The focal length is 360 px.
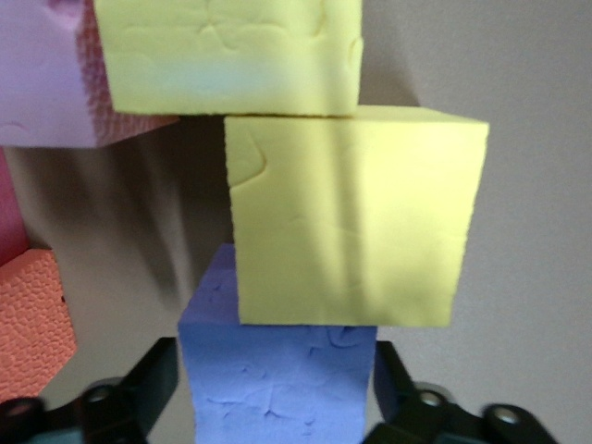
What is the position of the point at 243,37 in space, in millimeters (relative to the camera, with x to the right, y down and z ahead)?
(-12, -41, 77)

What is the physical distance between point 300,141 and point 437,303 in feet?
0.196

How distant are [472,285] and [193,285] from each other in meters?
0.130

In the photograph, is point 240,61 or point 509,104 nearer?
point 240,61

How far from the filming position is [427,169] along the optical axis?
87mm

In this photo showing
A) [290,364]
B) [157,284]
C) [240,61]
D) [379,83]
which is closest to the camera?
[240,61]

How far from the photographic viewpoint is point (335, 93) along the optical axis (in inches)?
3.20

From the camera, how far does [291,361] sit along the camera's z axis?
0.113 m

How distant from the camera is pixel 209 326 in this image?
0.358ft

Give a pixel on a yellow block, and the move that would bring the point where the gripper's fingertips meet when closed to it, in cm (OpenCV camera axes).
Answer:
(351, 223), offset (2.4, -6.3, -7.2)

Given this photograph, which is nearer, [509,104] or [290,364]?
[290,364]

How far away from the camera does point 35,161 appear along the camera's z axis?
0.490 ft

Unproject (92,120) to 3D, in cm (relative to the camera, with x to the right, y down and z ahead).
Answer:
(-5.0, -2.5, 8.6)

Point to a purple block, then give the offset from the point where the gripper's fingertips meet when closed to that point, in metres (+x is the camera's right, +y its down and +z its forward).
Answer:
(278,379), offset (0.004, -0.012, -0.048)

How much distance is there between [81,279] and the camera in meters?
0.170

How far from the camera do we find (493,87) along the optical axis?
5.25 inches

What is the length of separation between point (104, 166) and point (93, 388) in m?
0.088

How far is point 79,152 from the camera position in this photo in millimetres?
147
